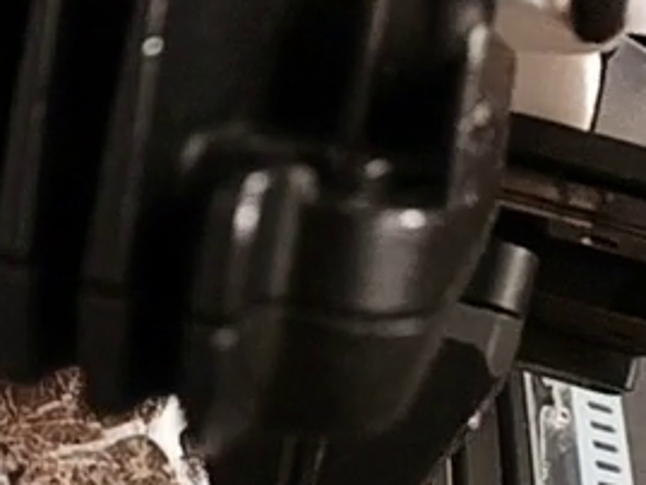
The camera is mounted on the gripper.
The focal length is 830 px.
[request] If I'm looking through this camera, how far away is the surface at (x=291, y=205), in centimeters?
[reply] 3.6
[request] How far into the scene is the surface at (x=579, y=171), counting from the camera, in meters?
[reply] 0.108
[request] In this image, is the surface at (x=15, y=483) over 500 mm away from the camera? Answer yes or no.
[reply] No
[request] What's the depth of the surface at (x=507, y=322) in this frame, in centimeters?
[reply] 10.6
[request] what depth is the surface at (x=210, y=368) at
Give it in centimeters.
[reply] 3.5
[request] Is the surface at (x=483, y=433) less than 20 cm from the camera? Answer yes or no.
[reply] No
